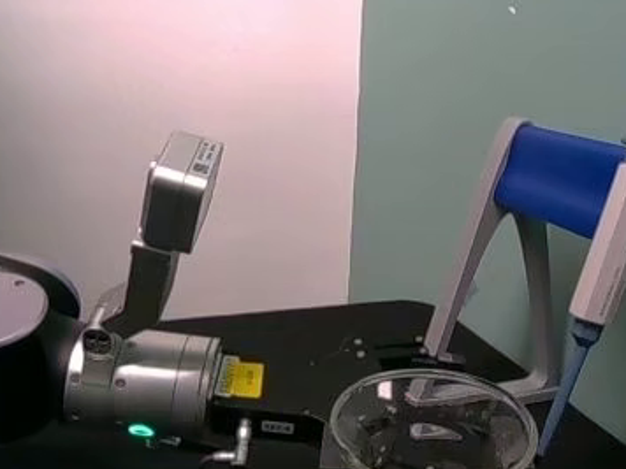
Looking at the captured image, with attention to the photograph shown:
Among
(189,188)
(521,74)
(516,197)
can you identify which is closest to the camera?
(189,188)

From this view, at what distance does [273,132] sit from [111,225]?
280 millimetres

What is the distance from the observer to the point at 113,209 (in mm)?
1069

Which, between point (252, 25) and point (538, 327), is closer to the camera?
point (538, 327)

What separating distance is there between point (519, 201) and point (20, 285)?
35.9 cm

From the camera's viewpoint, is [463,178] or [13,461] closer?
[13,461]

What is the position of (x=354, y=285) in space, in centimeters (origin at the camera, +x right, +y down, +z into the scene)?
(7.2, 8.7, 118.1)

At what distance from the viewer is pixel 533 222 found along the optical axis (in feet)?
1.951

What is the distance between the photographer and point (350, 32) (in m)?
1.062

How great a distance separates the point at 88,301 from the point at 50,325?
2.477 feet

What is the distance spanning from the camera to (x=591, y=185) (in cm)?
46.7

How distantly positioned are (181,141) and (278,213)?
815 millimetres

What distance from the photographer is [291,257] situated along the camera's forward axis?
116.2 cm

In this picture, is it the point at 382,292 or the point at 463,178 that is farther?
the point at 382,292

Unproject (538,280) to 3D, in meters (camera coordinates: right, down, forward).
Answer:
(0.208, 0.042, 0.620)

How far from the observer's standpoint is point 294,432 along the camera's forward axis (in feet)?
1.281

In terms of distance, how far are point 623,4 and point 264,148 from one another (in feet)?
2.073

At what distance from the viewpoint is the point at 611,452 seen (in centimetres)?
57.2

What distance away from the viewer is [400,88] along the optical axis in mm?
963

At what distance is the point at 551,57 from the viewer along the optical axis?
0.653 meters

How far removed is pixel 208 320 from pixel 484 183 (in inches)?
15.46

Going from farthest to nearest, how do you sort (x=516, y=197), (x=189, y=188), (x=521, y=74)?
(x=521, y=74) > (x=516, y=197) > (x=189, y=188)

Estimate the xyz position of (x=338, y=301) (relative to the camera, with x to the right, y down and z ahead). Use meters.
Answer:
(0.047, 0.116, 1.213)
